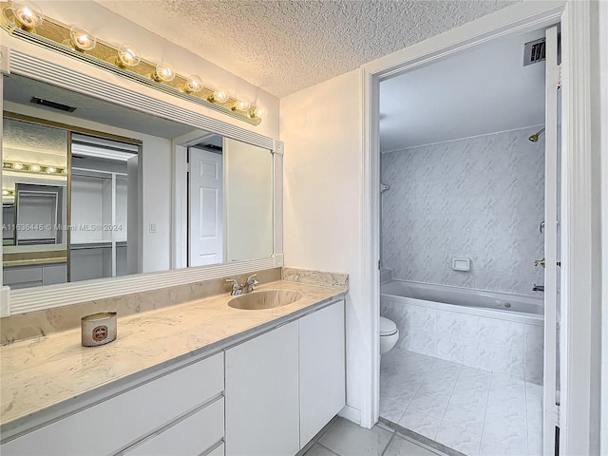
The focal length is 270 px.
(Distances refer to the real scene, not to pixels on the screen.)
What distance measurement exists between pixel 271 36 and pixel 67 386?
5.52 ft

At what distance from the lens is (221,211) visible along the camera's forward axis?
1.80 meters

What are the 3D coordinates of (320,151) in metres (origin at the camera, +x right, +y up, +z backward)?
(0.12, 0.54, -1.91)

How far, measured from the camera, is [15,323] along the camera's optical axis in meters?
0.99

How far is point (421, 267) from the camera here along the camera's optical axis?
3.70 metres

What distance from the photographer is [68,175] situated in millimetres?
1169

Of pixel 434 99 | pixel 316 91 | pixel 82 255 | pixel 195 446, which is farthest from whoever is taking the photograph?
pixel 434 99

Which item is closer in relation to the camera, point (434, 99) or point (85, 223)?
point (85, 223)

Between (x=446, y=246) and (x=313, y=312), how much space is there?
2722mm

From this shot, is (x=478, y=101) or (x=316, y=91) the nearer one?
(x=316, y=91)

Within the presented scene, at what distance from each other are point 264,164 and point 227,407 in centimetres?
153

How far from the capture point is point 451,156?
3.42 m

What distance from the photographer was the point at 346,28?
54.3 inches

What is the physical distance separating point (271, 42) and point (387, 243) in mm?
3151

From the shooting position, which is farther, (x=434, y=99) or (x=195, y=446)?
(x=434, y=99)

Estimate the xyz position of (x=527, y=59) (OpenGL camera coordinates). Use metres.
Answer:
(1.45, 1.09, -1.74)

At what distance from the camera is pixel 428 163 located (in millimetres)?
3604

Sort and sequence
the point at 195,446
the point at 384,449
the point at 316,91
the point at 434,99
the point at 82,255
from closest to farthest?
the point at 195,446, the point at 82,255, the point at 384,449, the point at 316,91, the point at 434,99

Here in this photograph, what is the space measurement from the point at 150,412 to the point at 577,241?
1728 millimetres

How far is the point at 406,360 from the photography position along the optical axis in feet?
8.52

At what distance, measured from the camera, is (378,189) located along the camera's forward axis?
1785mm

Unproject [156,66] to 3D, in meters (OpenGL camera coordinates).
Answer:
(-0.76, 0.84, -1.38)

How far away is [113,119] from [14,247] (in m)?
0.68
